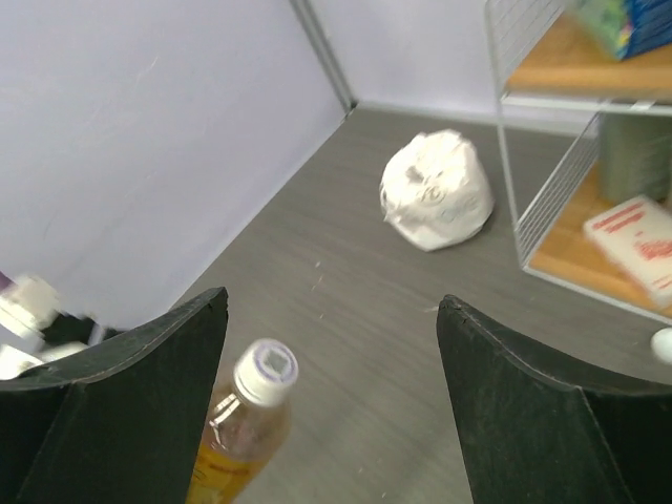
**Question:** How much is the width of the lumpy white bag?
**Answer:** About 13.1cm

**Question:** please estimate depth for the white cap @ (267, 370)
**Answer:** About 21.3cm

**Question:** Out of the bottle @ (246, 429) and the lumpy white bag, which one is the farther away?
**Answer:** The lumpy white bag

